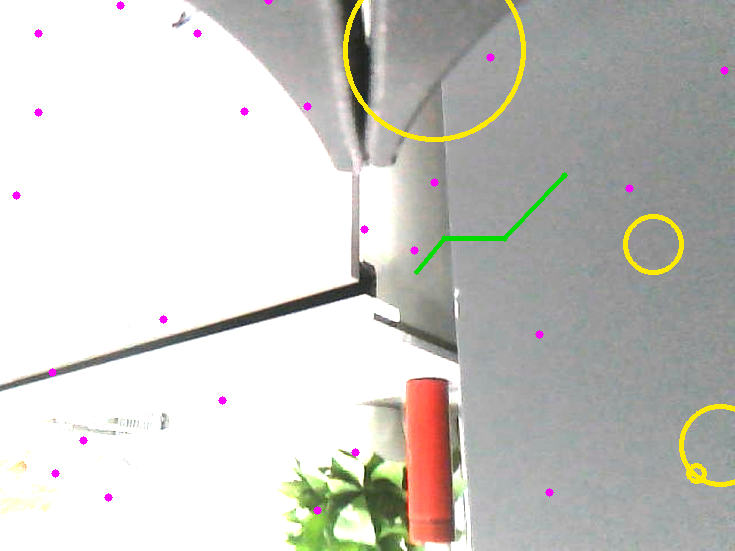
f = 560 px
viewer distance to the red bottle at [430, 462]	31.9 inches.
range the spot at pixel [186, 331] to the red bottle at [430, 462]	16.4 inches.
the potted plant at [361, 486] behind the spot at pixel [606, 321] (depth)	22.4 inches.
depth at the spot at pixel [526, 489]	16.2 inches.
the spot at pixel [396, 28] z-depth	2.6 inches.
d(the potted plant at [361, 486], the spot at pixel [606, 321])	26.7 inches.
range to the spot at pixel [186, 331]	34.3 inches.
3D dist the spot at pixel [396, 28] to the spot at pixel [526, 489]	15.9 inches.
